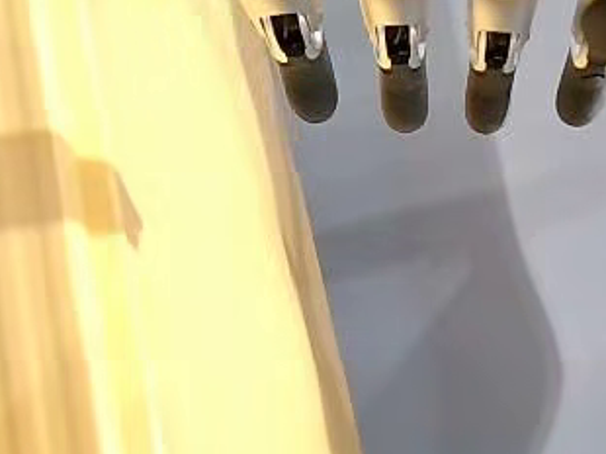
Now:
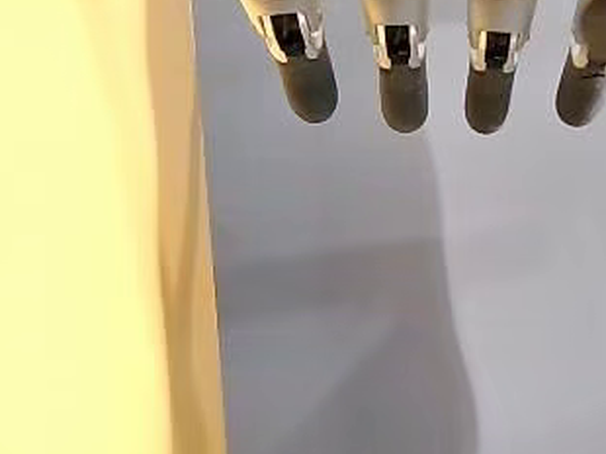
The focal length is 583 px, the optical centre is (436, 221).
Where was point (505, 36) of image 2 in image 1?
on the gripper
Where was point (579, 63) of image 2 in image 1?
on the gripper
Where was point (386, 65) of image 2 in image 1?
on the gripper
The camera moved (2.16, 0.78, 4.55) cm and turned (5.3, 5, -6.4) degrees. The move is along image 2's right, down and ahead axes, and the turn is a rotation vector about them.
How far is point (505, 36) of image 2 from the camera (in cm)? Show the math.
Match in image 1: it moves with the camera, so can't triangulate
Depth by eye ≈ 13.9 cm
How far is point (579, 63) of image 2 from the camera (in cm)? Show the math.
Match in image 1: it moves with the camera, so can't triangulate
Depth by eye ≈ 13.7 cm
